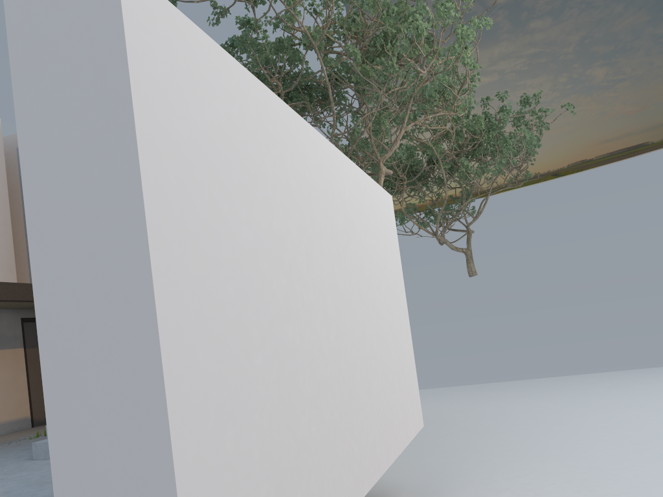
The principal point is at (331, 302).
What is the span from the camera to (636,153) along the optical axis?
15925mm

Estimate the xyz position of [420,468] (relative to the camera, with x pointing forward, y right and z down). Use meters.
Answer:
(6.61, 1.03, 1.92)

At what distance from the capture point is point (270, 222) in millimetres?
2785

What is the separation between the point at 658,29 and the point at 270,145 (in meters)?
16.7

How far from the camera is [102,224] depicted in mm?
1881

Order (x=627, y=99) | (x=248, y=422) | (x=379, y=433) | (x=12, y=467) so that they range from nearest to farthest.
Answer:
1. (x=248, y=422)
2. (x=379, y=433)
3. (x=12, y=467)
4. (x=627, y=99)

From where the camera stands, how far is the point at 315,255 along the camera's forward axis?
11.0ft

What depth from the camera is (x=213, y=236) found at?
223 centimetres

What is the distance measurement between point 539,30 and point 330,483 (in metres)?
18.4

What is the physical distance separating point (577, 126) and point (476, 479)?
1438 centimetres

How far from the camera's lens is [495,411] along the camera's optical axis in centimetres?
983

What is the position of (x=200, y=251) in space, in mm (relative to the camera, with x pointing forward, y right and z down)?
(2119, -486, -189)

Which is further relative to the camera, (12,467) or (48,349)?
(12,467)

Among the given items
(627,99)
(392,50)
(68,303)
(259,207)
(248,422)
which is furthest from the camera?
(627,99)

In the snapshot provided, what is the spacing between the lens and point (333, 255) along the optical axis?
12.1ft

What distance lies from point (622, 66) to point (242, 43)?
1353cm

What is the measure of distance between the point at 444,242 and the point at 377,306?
31.9 feet

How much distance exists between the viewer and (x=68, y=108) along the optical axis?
193 cm

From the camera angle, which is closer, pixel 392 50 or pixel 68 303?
pixel 68 303

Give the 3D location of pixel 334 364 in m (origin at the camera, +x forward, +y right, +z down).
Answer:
(3.39, 0.02, 0.37)

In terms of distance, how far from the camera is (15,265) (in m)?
11.4

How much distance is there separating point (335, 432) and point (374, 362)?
1.12 metres
